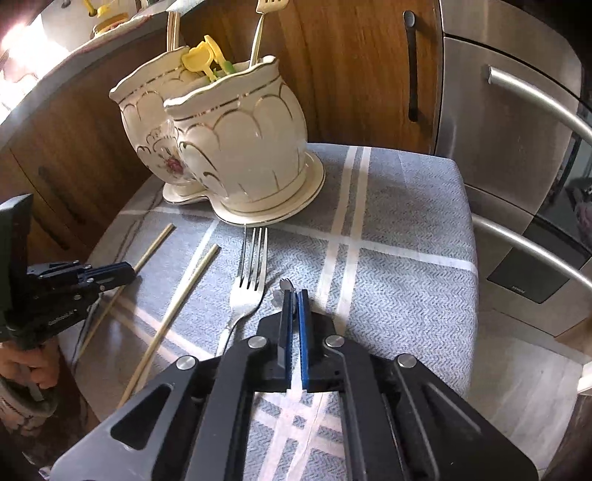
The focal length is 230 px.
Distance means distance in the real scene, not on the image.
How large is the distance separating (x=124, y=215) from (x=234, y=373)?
0.32 meters

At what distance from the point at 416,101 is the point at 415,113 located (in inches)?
0.79

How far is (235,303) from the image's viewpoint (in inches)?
5.91

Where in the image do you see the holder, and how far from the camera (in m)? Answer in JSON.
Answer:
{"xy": [236, 155], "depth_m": 0.121}

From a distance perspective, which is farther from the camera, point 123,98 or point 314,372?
point 123,98

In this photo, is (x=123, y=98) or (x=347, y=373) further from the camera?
(x=123, y=98)

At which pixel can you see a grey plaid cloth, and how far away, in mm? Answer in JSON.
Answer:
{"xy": [400, 266], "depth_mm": 138}

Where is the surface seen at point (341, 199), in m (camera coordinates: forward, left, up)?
(0.184, -0.040, 0.036)

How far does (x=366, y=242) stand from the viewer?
155mm

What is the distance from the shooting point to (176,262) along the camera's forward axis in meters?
0.19

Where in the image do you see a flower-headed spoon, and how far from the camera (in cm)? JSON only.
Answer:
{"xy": [285, 283], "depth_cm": 14.8}

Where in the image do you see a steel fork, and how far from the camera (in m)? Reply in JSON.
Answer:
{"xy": [248, 289], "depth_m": 0.154}

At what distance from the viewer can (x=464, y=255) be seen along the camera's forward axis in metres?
0.13

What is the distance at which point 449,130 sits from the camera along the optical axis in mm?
222

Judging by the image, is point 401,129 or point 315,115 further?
point 315,115

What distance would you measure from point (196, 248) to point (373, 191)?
162 millimetres

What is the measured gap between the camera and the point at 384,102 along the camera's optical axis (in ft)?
0.82

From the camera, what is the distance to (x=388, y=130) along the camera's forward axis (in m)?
0.28

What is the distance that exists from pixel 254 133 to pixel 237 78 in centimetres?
3.4

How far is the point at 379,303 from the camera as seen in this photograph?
0.13 meters

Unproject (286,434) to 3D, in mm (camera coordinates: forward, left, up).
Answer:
(93, 4, -106)
